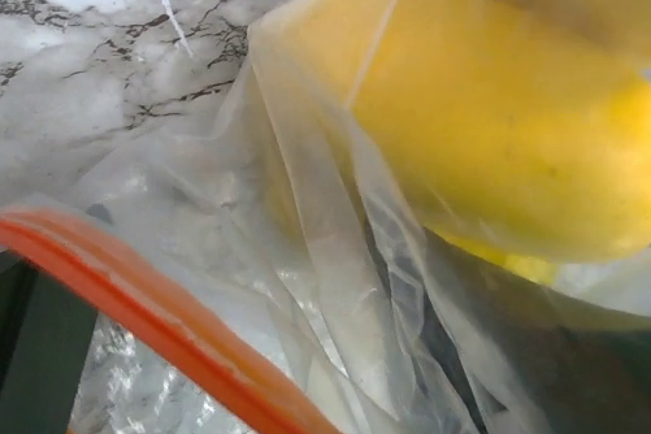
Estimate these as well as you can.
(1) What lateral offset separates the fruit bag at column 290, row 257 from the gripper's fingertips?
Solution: 0.017 m to the right.
